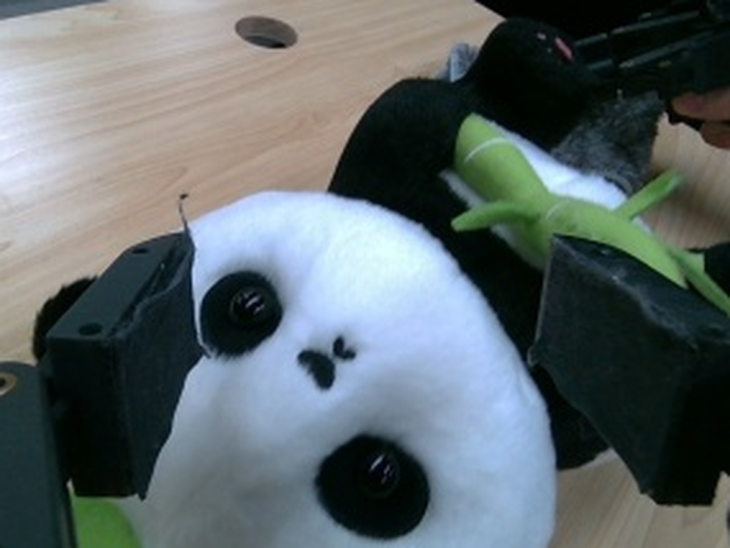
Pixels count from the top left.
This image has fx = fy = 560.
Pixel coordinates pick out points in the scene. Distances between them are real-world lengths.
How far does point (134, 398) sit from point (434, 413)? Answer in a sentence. The straight-line distance between point (434, 413) and point (134, 398) is 2.9 in.
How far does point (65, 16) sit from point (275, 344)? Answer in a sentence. The straight-line distance between point (275, 344) and point (65, 16) is 14.1 in.
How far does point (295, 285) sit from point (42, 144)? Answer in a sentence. The straight-line distance between point (42, 144) and point (295, 285) is 8.8 in.
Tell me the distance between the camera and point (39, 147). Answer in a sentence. Measured from the camera, point (39, 147) is 11.1 in away.
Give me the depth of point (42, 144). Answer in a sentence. Point (42, 144) has a depth from the camera of 11.1 in.
